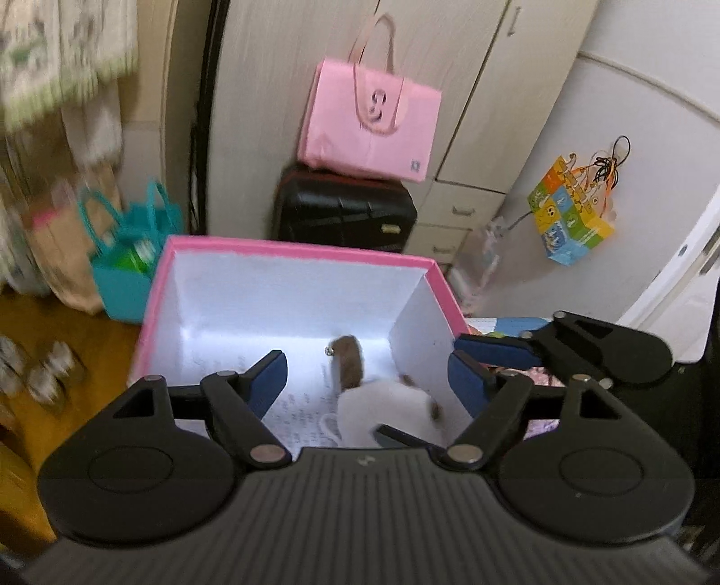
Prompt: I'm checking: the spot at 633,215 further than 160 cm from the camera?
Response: no

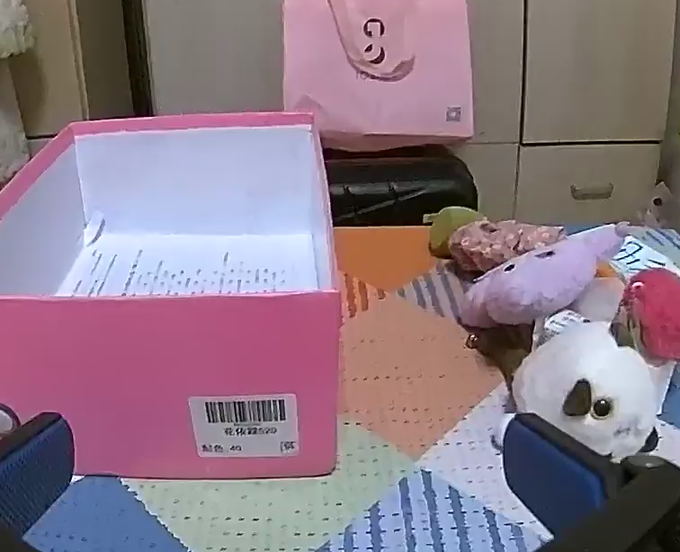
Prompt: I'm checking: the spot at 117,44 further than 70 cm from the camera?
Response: yes

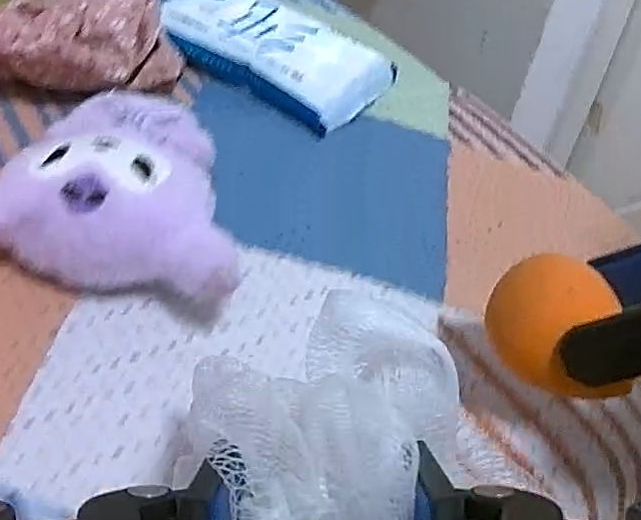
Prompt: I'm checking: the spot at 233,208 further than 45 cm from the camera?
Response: no

